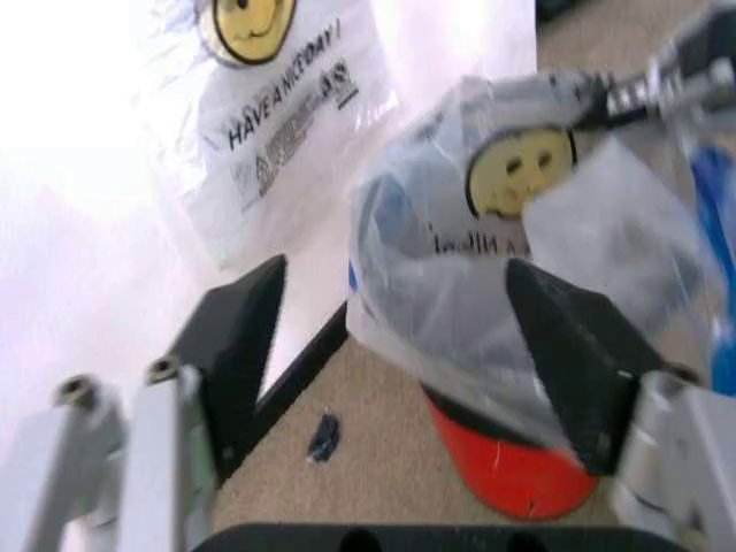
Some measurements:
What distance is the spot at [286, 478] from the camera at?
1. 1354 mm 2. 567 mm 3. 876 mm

2

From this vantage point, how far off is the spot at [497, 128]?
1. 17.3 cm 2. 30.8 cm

2

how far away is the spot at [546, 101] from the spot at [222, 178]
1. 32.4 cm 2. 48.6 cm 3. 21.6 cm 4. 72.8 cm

1

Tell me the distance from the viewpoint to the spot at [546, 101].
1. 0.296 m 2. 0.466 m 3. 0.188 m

1

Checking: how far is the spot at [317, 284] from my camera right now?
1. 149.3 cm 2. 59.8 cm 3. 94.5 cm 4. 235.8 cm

2

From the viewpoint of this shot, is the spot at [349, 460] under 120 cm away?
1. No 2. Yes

2

